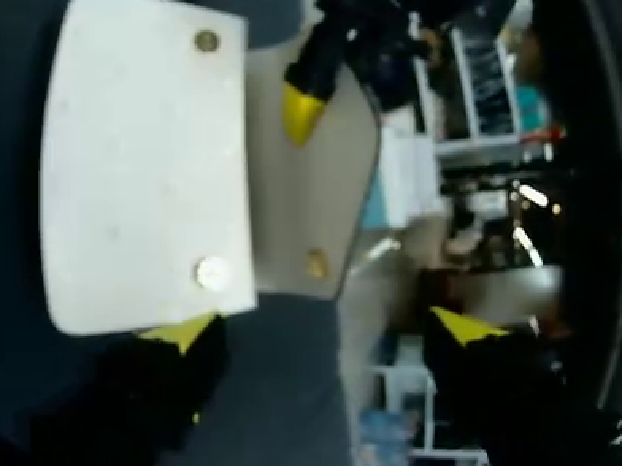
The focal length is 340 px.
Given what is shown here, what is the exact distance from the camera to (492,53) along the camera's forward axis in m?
2.143

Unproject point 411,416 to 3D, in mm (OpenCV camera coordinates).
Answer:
(1148, 2215, 3460)

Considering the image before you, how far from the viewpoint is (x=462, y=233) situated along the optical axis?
4.555 meters

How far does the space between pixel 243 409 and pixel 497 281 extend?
4.803 m

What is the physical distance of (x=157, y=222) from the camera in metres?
0.174

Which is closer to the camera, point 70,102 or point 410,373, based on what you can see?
point 70,102

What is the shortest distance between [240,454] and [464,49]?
290.3 centimetres

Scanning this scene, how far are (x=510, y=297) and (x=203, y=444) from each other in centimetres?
493.6

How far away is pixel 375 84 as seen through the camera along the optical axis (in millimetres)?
2771

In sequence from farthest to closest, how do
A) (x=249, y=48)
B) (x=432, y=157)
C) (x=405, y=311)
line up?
(x=405, y=311) > (x=432, y=157) > (x=249, y=48)

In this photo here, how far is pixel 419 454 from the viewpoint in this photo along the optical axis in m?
3.244

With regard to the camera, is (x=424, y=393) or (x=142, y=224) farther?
(x=424, y=393)

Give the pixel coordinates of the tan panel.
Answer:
(326, 192)

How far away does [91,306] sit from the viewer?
0.486 ft

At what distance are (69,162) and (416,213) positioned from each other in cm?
174.4

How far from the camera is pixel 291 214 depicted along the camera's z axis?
230mm

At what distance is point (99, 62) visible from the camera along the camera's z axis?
0.470 ft

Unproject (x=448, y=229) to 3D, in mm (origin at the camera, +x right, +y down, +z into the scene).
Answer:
(1986, -21, 4621)
